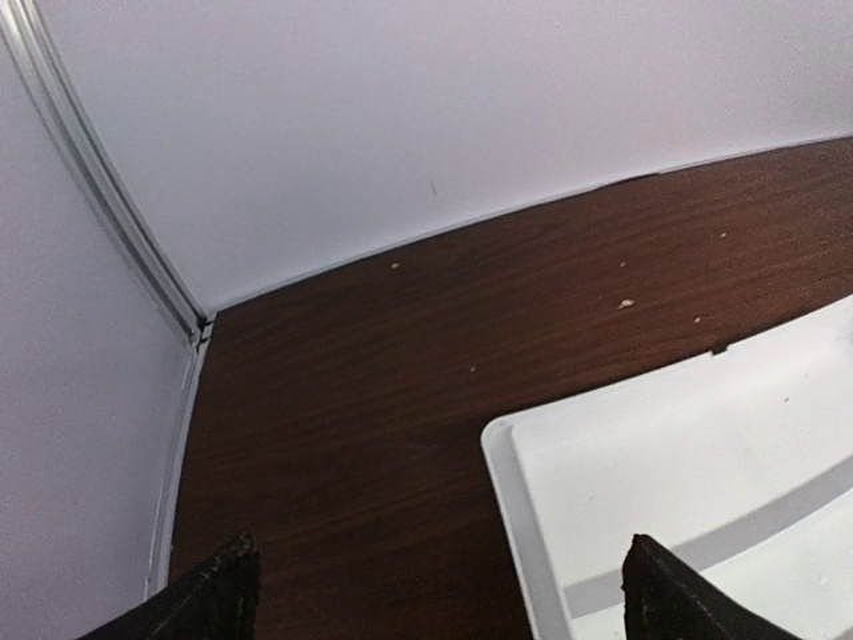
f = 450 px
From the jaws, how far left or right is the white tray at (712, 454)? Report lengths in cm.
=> Right 15.0 cm
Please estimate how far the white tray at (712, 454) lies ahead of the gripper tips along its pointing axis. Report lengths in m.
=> 0.103 m
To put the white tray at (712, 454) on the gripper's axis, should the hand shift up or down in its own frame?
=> Down
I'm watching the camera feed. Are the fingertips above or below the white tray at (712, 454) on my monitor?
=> Below
